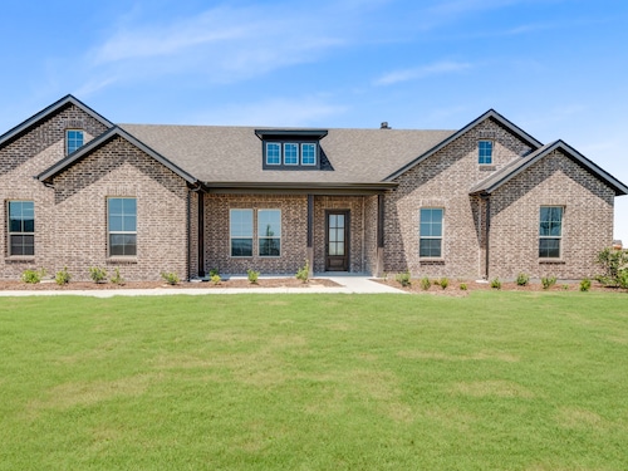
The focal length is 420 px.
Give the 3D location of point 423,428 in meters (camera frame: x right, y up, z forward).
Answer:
(1.00, -1.77, 3.82)

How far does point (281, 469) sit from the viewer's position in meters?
3.12

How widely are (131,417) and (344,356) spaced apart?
3062mm

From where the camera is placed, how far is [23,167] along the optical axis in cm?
1601

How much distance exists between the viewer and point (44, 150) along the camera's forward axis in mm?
16232

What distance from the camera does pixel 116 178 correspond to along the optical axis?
558 inches

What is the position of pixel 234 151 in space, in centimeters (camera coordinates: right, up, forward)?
(-363, 380, 1898)

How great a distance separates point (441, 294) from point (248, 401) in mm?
9287

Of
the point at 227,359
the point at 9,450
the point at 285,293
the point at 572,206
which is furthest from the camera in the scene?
the point at 572,206

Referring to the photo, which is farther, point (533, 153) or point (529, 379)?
point (533, 153)

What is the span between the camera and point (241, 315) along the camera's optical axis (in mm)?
8704

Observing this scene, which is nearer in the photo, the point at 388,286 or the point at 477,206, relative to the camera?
the point at 388,286

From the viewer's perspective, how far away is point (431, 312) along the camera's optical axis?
376 inches

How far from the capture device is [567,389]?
16.1 ft

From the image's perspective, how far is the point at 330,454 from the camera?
11.0ft

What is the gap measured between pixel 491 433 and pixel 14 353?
6383 millimetres

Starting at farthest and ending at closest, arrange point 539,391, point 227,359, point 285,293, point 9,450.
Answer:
point 285,293 > point 227,359 > point 539,391 > point 9,450

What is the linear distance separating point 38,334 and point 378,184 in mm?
12364

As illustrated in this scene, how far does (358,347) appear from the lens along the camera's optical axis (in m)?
6.51

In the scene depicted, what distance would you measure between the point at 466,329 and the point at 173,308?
627 cm

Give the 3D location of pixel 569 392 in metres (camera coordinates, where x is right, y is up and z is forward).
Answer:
(2.89, -1.78, 4.82)

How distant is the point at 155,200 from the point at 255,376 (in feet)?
35.4

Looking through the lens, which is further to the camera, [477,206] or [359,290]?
[477,206]
